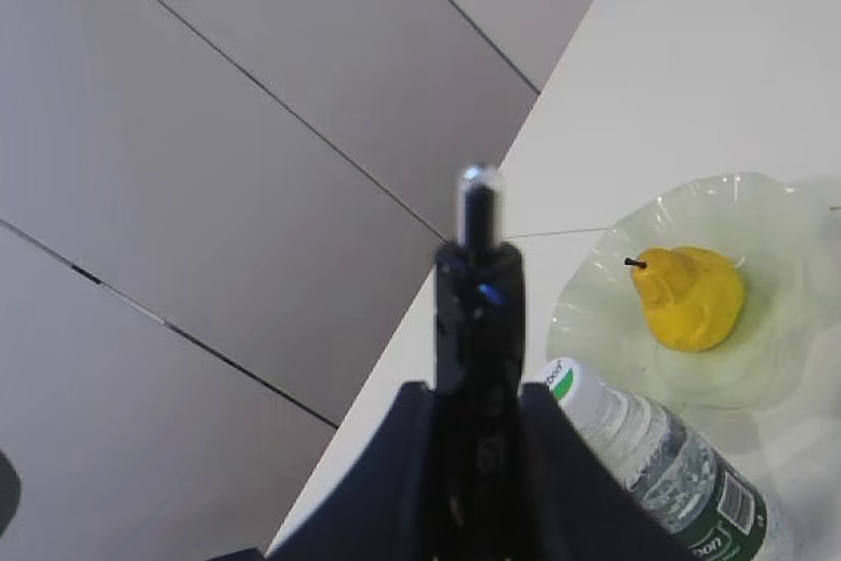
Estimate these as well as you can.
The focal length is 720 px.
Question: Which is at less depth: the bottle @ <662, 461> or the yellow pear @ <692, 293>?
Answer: The bottle

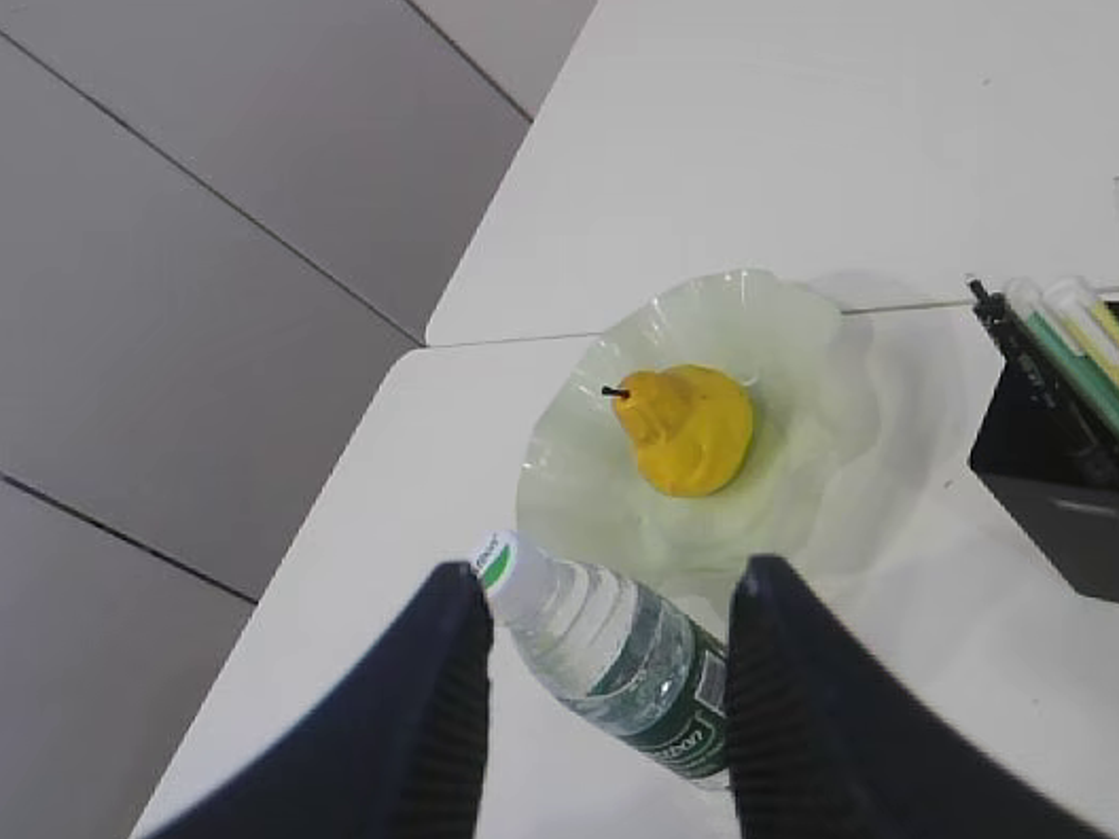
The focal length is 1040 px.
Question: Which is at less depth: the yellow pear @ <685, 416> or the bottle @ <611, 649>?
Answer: The bottle

